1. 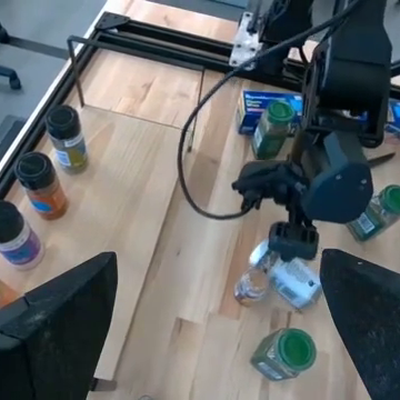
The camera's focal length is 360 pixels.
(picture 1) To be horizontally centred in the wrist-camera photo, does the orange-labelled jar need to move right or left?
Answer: right
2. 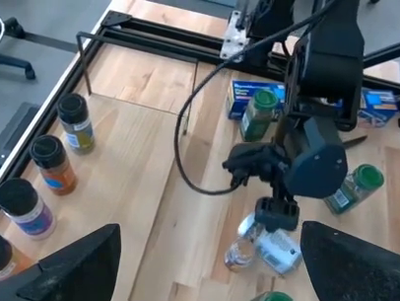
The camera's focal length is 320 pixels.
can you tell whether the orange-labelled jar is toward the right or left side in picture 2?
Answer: left
